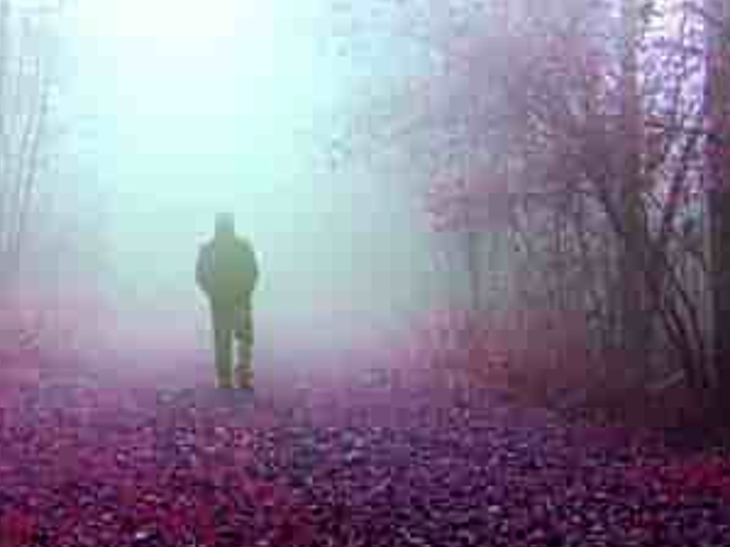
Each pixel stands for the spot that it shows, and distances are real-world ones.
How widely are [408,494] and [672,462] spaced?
2.49 m

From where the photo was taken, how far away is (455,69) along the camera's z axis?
16.2m

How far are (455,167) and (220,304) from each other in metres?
7.87

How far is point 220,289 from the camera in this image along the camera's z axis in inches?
653

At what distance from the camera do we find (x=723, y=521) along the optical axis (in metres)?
8.80

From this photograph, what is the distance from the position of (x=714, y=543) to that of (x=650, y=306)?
7998mm

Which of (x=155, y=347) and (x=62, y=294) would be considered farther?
(x=62, y=294)

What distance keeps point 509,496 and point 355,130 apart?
12722mm

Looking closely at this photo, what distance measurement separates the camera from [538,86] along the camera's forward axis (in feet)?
45.2

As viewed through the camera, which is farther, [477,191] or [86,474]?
[477,191]

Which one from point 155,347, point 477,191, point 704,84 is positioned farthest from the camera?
point 155,347

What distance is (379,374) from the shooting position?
19.0 metres

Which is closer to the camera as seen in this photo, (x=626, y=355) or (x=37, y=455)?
(x=37, y=455)

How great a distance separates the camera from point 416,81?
21877 millimetres

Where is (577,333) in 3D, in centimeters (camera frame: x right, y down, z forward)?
(318, 89, 1821)

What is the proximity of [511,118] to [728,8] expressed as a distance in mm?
2779

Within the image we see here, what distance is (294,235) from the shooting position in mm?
56601

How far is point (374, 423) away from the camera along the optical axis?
45.7ft

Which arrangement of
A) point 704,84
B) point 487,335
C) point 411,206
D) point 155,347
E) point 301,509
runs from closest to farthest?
1. point 301,509
2. point 704,84
3. point 487,335
4. point 155,347
5. point 411,206

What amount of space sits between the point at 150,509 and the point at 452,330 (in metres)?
12.7

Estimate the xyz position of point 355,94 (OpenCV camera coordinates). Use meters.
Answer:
(-0.26, -4.67, 31.50)

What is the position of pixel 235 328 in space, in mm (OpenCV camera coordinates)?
(-1793, 759, 16809)

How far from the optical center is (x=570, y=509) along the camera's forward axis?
9.53m
